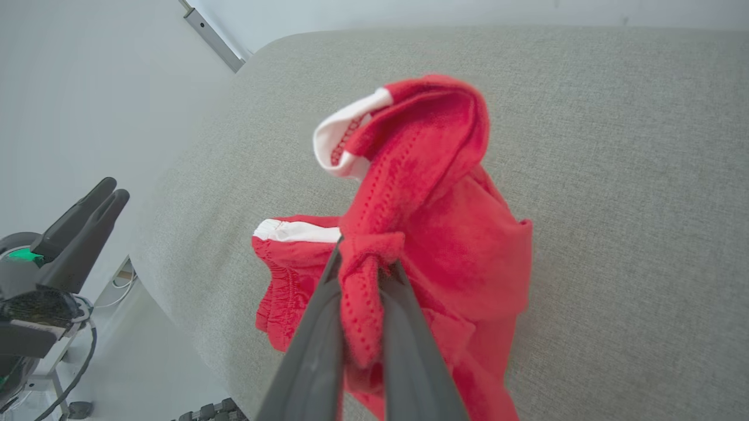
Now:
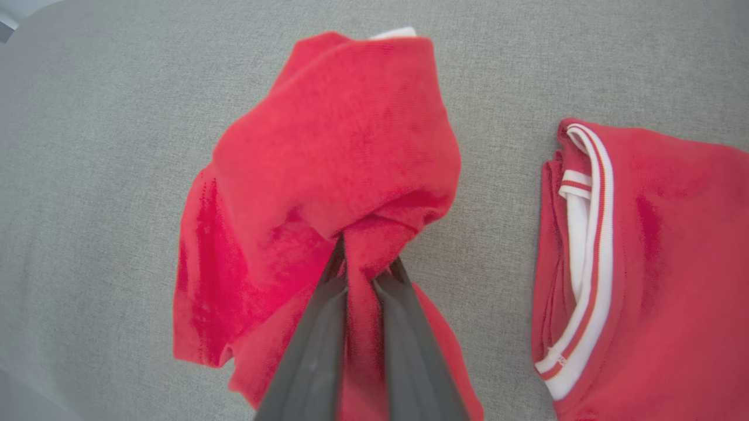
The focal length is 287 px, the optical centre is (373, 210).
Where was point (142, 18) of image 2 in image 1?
[384, 48]
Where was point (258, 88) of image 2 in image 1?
[517, 117]
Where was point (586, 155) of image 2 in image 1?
out of view
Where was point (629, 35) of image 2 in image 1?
out of view
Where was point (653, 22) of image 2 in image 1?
out of view
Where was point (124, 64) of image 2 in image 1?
[366, 84]
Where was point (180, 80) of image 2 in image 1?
hidden
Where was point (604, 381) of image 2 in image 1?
out of view
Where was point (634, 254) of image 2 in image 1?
out of view
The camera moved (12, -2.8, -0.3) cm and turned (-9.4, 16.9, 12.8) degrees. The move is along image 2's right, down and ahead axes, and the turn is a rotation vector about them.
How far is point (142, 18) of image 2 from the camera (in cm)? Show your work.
Match in image 1: (384, 48)
Lens distortion: too large to triangulate
Depth by eye ≈ 29.6 cm
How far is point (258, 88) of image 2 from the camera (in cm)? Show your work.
Match in image 1: (517, 117)
Lens distortion: small
Corrected for the turn = (517, 117) rotated by (9.4, -16.9, -12.8) degrees = (401, 52)
Shift in x = 401 - 258 = 143 px
Pixels from centre = 401 - 373 = 28 px
Depth = (focal length * move right - pixels from centre * move ahead) / shift = (287 * 12 - 28 * (-0.3)) / 143 = (3444 - (-8.4)) / 143 = 3452.4 / 143 = 24.1 cm
